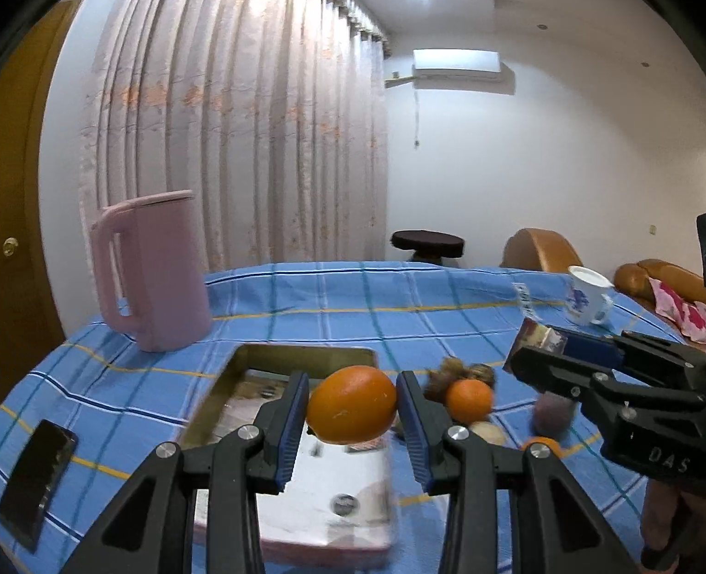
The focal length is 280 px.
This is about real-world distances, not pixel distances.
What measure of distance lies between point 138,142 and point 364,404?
106.5 centimetres

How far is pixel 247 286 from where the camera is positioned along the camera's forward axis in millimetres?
466

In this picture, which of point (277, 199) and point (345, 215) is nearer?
point (277, 199)

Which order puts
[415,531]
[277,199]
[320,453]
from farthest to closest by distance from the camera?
[277,199] > [320,453] > [415,531]

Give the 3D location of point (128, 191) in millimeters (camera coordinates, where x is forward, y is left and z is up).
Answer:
(662, 722, 324)

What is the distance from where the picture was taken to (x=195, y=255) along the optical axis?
1.174ft

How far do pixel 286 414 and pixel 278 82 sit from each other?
5.288 feet

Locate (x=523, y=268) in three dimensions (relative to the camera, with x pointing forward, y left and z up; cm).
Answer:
(153.2, -105.6, 13.2)

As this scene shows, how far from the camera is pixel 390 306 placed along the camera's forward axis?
465 mm

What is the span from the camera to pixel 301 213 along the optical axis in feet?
5.102

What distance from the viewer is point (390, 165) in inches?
101.47

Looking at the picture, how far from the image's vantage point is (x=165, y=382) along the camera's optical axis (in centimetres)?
26.3

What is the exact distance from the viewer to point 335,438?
105mm

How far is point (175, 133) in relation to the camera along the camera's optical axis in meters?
0.794

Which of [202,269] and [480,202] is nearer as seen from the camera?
[202,269]

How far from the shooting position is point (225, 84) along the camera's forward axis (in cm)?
91.4

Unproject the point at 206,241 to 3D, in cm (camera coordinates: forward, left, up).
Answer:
(105.7, 60.8, 19.7)

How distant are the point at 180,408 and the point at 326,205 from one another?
1.734 m

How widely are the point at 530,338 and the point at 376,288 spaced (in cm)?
35.9

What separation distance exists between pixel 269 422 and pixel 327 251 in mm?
1865

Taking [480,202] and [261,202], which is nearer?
[261,202]

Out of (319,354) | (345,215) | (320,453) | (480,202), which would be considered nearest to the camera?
(320,453)

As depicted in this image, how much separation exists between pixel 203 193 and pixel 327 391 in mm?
1155
